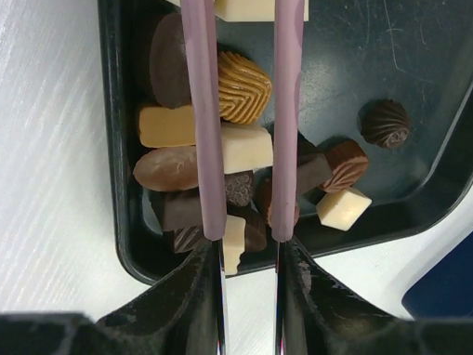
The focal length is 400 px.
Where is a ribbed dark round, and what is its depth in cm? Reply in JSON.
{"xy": [387, 121], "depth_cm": 23.0}
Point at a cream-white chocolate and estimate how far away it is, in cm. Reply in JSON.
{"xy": [343, 204], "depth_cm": 25.0}
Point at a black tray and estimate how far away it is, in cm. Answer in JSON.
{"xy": [430, 31], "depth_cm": 21.9}
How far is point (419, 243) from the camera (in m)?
0.355
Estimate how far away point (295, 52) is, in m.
0.098
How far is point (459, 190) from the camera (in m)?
0.286
